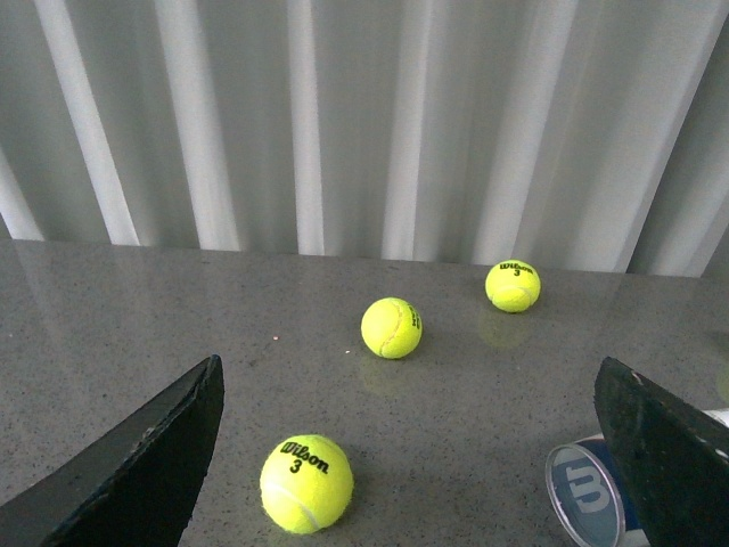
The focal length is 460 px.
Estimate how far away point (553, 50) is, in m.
0.543
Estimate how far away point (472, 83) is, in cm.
58.5
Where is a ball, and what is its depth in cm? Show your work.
Location: (308, 481)
Opposite edges: (260, 491), (352, 477)
Size in pixels = sqrt((352 - 260)^2 + (491 - 477)^2) = 93 px
Actual size: about 6.5 cm
Depth = focal length * actual size / size in pixels = 460 * 6.5 / 93 = 32.2 cm
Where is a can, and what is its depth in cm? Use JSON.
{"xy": [571, 470], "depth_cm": 33.8}
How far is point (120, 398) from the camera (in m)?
0.438
